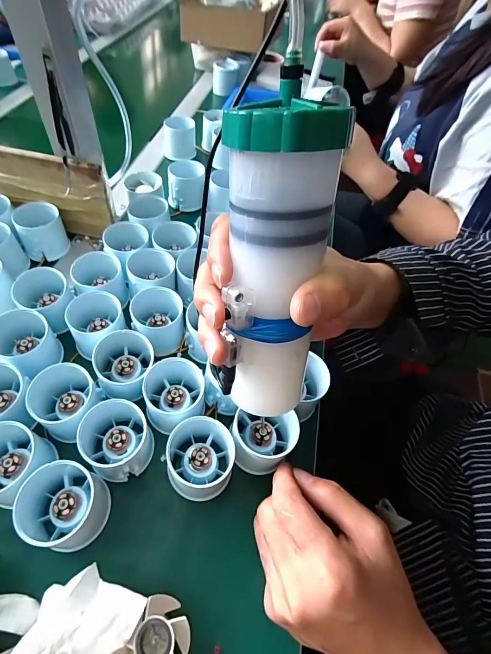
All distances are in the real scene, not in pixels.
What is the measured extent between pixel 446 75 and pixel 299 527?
581mm

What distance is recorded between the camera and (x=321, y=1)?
5.336ft

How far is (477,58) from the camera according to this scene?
43.1 centimetres

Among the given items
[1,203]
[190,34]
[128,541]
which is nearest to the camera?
[128,541]

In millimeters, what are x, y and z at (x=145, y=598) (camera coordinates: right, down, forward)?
(-69, 181, 228)

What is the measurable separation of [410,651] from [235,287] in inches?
9.40

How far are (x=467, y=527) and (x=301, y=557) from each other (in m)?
0.257

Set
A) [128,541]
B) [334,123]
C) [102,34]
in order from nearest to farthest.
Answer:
[334,123], [128,541], [102,34]

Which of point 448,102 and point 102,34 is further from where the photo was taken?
point 102,34

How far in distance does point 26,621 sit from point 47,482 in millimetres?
83

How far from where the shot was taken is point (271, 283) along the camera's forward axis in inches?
7.04

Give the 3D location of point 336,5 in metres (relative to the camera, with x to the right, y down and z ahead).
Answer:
(0.336, -1.220, 1.244)

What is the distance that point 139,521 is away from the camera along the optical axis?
270 millimetres

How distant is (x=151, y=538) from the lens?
267mm

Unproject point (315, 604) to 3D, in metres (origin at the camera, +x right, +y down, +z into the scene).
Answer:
(0.038, 0.156, 0.203)

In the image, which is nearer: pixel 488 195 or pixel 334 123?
pixel 334 123

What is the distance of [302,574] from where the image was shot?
0.689ft

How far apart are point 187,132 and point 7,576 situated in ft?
1.948

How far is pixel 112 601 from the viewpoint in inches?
8.74

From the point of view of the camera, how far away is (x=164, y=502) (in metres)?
0.280

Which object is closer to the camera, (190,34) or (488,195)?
(488,195)

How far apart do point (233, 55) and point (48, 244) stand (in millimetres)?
689

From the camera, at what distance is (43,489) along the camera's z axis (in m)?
0.254
